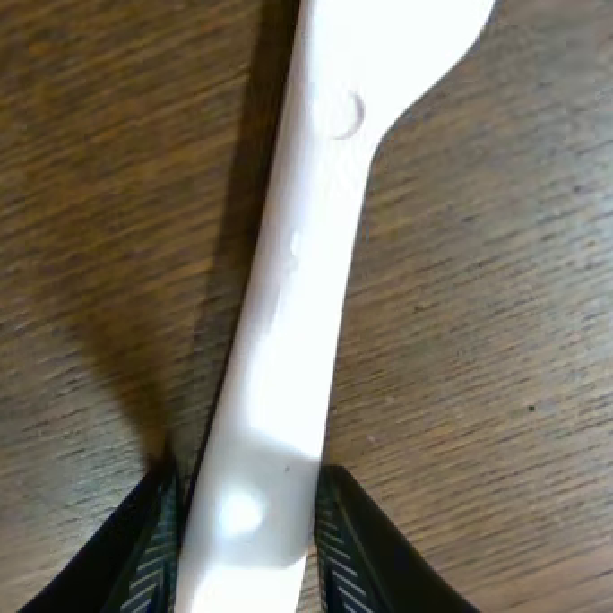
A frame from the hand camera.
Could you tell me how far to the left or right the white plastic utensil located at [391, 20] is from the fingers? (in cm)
1.8 cm right
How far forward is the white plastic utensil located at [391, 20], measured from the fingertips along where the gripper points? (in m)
0.006 m
